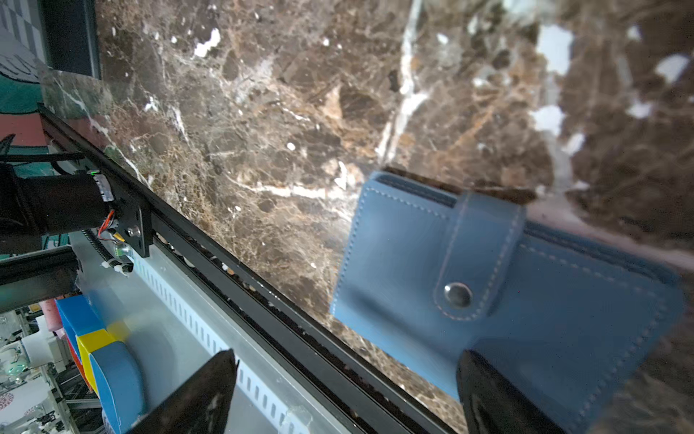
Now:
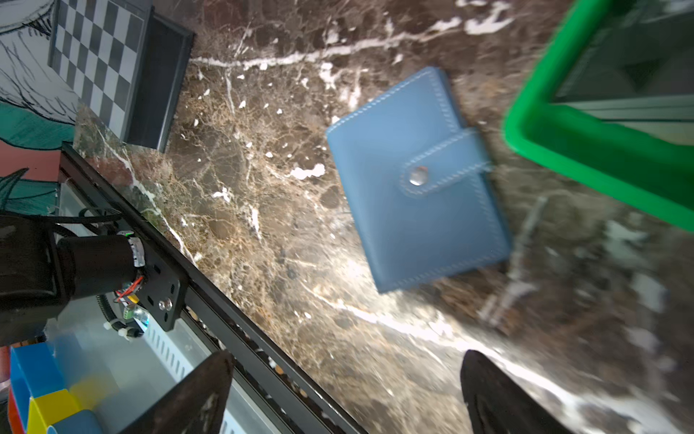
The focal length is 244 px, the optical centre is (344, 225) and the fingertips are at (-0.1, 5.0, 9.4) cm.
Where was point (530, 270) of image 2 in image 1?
[419, 76]
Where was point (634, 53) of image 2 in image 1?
out of view
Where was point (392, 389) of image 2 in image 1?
[314, 262]
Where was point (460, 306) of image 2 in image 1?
[359, 149]
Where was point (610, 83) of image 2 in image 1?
out of view
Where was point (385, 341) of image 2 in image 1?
[300, 213]
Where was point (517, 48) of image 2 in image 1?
out of view
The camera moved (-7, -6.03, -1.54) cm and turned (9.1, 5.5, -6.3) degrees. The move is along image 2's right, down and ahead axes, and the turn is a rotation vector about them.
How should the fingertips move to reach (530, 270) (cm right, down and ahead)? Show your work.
Match in image 1: (419, 76)
Lens distortion: small
Corrected for the turn = (419, 76) rotated by (-9.1, -5.5, 6.3) degrees = (402, 135)
Disparity in y = 135 - 270 = -135 px
Pixels from centre = 135 - 225 = -90 px
Depth = (focal length · move down - pixels from centre · move ahead) / disparity = (244 · (-6.03) - (-90) · (-1.54)) / (-135) = (-1471.32 - 138.6) / (-135) = -1609.92 / (-135) = 11.9 cm
Right of the camera = (x - centre x) · depth / focal length = (530 - 344) · 11.9 / 244 = 9.1 cm
Down from the camera = (y - centre y) · depth / focal length = (270 - 225) · 11.9 / 244 = 2.2 cm
Offset = (right, down, depth) - fingertips = (9.1, 2.2, 11.9) - (-0.1, 5.0, 9.4) = (9.2, -2.8, 2.5) cm
Between the fingers? no
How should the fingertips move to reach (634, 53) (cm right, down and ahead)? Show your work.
Match in image 1: out of view, so can't triangulate
Depth by eye ≈ 9.3 cm
Right of the camera ≈ 11.0 cm
Down from the camera ≈ -6.2 cm
Offset = (right, down, depth) - fingertips = (11.0, -6.2, 9.3) - (-0.1, 5.0, 9.4) = (11.1, -11.2, -0.1) cm
Between the fingers? no
